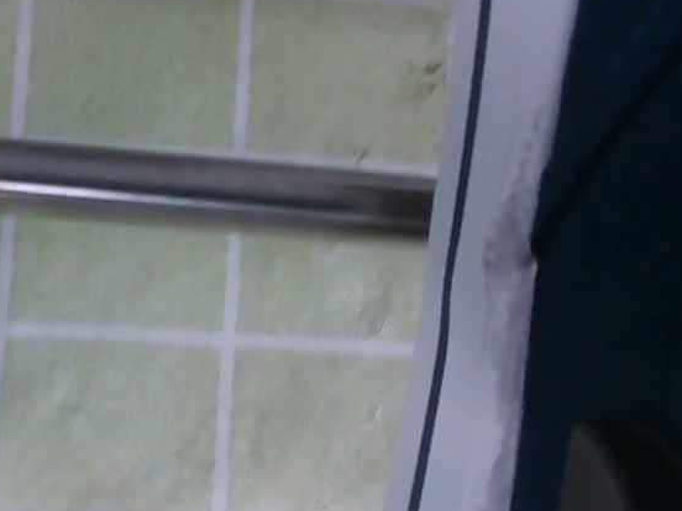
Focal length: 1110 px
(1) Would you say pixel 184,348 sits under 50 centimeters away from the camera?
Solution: yes
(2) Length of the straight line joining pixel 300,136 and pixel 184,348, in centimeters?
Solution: ~5.4 centimeters
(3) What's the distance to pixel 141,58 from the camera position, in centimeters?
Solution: ~24.1 centimeters
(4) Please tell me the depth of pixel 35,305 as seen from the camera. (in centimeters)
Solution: ~22.8 centimeters
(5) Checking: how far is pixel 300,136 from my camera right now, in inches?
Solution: ~9.7 inches
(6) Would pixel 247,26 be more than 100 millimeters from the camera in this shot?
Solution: yes
